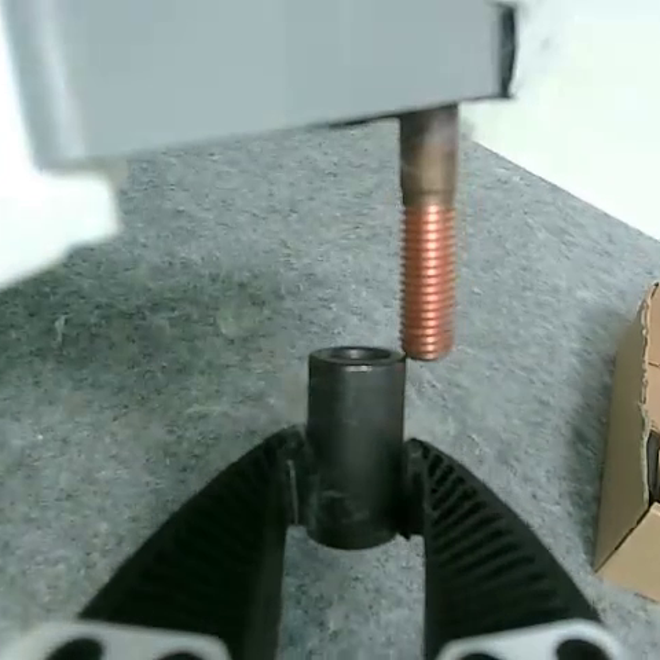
1. How long is the black sleeve seen at (355, 437) at its longest point, in centimeters?
3.7 cm
2. Determine the physical width of the black sleeve seen at (355, 437). [centimeters]
1.8 cm
